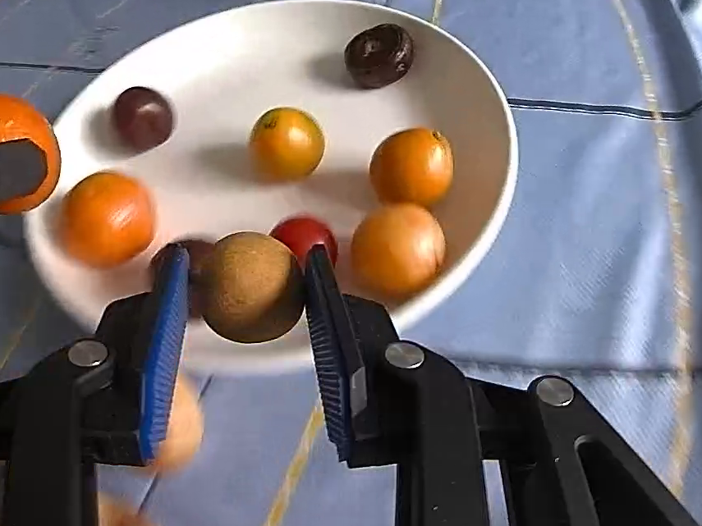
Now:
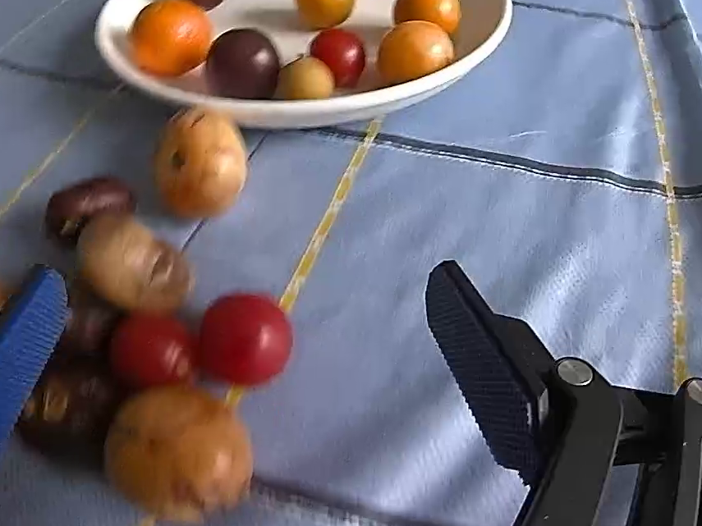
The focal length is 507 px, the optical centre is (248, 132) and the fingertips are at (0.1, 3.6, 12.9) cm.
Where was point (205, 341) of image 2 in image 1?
out of view
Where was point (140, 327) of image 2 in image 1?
out of view
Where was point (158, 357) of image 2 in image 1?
out of view
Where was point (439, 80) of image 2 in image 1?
[432, 298]
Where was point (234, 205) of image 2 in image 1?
[193, 452]
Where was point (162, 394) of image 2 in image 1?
out of view
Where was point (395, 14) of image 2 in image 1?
[373, 174]
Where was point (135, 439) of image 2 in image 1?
out of view
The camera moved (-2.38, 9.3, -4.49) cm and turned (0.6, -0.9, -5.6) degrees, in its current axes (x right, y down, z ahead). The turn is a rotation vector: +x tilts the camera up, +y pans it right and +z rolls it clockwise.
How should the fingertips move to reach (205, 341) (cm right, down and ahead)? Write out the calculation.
In image 1: out of view, so can't triangulate
Estimated depth ≈ 15.3 cm
Right of the camera ≈ -1.4 cm
Down from the camera ≈ 6.8 cm
Offset = (right, down, depth) − fingertips = (-1.4, 6.8, 15.3) − (0.1, 3.6, 12.9) = (-1.5, 3.2, 2.4) cm
Between the fingers? no
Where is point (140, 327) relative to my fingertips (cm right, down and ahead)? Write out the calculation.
In image 1: out of view, so can't triangulate
Estimated depth ≈ 15.5 cm
Right of the camera ≈ -3.5 cm
Down from the camera ≈ 6.4 cm
Offset = (right, down, depth) − fingertips = (-3.5, 6.4, 15.5) − (0.1, 3.6, 12.9) = (-3.6, 2.8, 2.6) cm
Between the fingers? no
